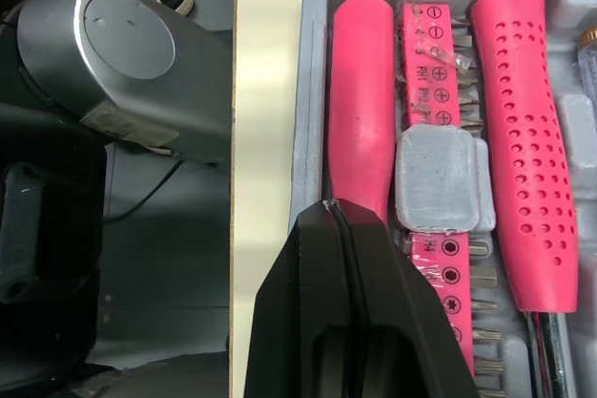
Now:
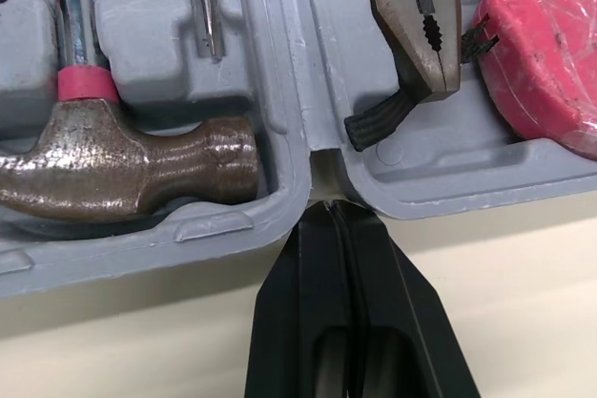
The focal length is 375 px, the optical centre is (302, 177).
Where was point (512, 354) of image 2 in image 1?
out of view
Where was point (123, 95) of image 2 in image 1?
out of view
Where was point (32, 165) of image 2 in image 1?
out of view
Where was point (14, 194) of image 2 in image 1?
out of view
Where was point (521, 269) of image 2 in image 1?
out of view
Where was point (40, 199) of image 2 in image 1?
out of view
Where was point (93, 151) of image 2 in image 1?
out of view
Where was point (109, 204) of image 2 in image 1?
out of view
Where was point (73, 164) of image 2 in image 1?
out of view
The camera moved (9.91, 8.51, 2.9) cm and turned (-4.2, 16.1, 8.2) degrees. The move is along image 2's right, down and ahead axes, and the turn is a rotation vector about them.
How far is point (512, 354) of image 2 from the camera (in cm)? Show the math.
Match in image 1: out of view, so can't triangulate
Depth ≈ 10.5 cm
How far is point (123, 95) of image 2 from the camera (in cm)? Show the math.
Match in image 1: out of view, so can't triangulate
Depth ≈ 8.4 cm
